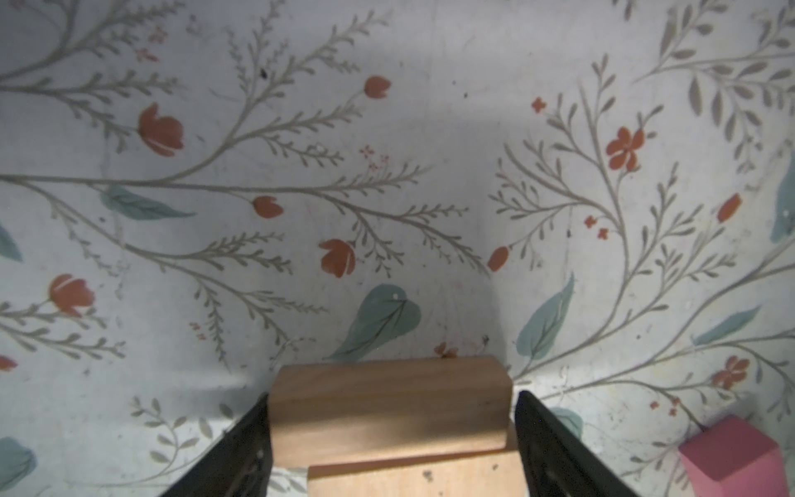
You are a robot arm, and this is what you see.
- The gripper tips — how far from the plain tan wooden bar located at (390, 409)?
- Close to 1.1 cm.
